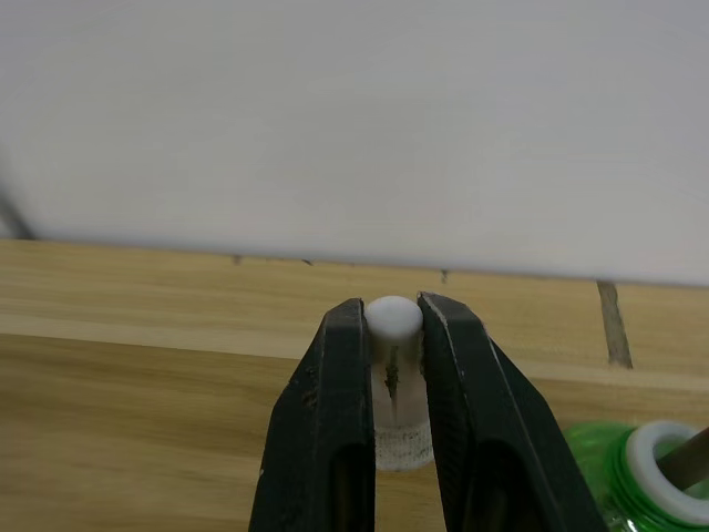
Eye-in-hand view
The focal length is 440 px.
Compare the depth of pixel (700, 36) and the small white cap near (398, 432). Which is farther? pixel (700, 36)
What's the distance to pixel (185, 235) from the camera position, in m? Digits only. 0.214
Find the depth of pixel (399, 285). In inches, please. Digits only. 7.2
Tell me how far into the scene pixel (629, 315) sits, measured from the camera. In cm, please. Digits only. 17.3
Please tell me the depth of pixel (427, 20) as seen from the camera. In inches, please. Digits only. 5.3
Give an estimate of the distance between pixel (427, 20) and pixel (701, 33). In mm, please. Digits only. 82
